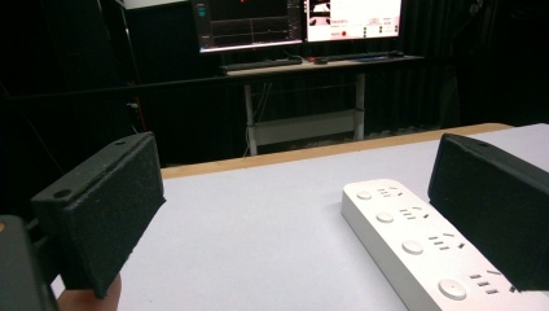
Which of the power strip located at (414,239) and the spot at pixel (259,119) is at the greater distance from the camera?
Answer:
My answer is the spot at pixel (259,119).
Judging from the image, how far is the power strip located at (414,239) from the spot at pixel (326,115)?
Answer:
About 179.7 centimetres apart.
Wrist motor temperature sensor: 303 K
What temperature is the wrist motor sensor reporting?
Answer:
The wrist motor sensor reports 303 K.
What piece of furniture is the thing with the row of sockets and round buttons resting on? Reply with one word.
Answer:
Table
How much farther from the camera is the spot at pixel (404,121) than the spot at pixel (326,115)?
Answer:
It's 63.1 centimetres deeper.
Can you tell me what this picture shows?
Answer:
A gripper's view of a pale work surface with a multi-socket extension block on it, and lit screens on a desk in the dark background.
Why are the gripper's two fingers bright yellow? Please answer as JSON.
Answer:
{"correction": "The gripper's fingers are not bright yellow; they are black."}
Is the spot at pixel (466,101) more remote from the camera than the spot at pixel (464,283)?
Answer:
Yes.
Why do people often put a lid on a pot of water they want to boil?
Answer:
A lid keeps the heat in, so the water boils sooner.
